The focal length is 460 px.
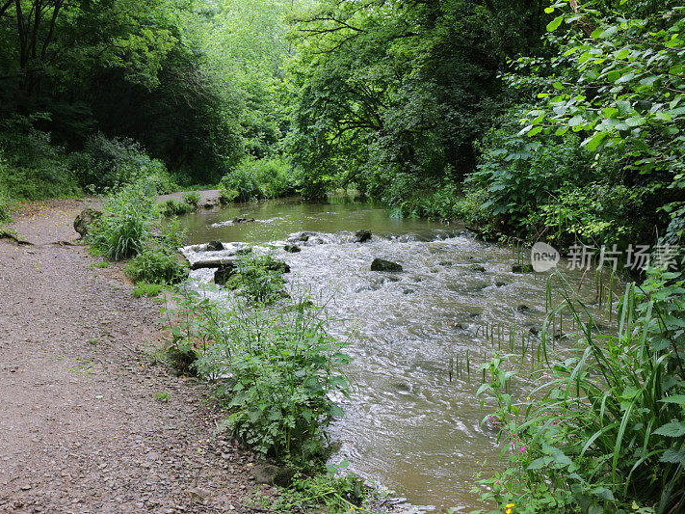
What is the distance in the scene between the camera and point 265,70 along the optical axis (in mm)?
38419

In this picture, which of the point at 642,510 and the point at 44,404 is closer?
the point at 642,510

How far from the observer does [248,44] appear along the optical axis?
43.5 meters

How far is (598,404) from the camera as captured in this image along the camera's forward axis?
2.37 metres

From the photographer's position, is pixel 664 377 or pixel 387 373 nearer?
pixel 664 377

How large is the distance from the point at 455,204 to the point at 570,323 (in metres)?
8.17

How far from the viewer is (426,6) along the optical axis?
15.2 metres

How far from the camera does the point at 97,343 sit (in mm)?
4628

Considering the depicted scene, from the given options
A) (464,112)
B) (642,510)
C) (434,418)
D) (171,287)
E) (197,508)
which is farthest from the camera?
(464,112)

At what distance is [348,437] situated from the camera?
12.1 ft

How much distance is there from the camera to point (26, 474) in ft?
8.55

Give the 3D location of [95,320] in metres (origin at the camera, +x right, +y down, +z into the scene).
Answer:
(-2.72, 0.70, 5.21)

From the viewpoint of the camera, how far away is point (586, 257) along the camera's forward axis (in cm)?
838

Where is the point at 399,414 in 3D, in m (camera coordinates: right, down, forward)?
(0.50, 1.37, 4.01)

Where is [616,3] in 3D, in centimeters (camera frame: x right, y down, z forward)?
(347, -321, 571)

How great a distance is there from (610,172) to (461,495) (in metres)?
5.74

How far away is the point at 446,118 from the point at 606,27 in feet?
37.7

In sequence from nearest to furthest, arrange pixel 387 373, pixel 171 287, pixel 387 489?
pixel 387 489 < pixel 387 373 < pixel 171 287

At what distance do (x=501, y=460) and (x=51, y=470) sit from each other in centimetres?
286

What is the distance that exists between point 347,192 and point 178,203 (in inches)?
494

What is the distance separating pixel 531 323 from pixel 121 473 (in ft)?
15.8

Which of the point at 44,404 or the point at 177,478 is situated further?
the point at 44,404

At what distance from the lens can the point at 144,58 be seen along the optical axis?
20239mm
